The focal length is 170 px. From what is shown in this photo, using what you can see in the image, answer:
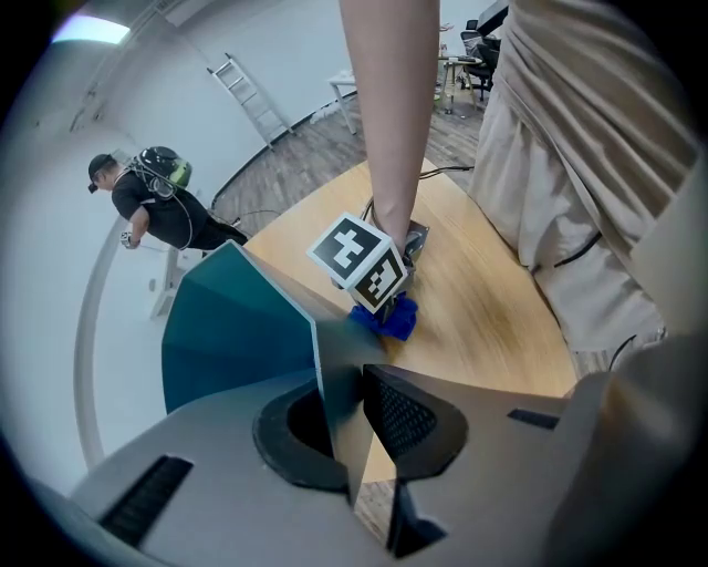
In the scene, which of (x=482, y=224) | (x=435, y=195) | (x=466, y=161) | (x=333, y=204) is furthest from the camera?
(x=466, y=161)

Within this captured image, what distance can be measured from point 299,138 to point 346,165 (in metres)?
1.619

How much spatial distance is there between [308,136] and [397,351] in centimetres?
334.4

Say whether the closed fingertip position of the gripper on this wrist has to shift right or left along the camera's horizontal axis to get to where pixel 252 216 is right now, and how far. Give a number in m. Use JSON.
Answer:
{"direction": "left", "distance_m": 1.410}

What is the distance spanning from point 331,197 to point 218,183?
3885 mm

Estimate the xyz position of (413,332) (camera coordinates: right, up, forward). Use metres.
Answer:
(0.118, -0.100, 0.324)

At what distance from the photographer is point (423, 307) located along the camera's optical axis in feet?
1.086

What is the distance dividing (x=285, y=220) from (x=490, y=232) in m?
0.605

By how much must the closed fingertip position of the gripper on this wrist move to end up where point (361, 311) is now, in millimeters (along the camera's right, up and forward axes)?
(3, 4, 185)

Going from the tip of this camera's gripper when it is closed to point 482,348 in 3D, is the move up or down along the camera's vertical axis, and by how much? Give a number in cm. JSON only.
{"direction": "down", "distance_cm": 7.3}

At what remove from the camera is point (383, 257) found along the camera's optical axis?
0.151 m

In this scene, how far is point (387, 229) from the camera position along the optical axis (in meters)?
0.195

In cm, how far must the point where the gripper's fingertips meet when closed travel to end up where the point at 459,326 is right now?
27.6

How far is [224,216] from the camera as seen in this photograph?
235.7 cm

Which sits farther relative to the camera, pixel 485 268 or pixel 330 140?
pixel 330 140

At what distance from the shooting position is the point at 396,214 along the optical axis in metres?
0.181

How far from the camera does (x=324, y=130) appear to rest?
211.6 cm

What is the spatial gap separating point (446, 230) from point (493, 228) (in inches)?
4.76

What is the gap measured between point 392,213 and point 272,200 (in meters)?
2.299

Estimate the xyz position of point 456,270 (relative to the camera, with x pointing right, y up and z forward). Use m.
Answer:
(0.217, 0.029, 0.327)

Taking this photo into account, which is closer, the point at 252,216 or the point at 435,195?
the point at 435,195

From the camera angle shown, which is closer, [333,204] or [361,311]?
[361,311]

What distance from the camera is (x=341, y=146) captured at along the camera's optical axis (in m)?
1.805

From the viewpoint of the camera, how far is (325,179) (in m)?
1.690

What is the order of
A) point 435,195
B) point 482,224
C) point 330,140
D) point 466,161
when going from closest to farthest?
point 482,224
point 435,195
point 466,161
point 330,140

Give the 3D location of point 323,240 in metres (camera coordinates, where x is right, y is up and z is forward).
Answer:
(-0.033, 0.044, 0.167)

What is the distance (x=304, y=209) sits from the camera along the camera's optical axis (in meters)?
0.518
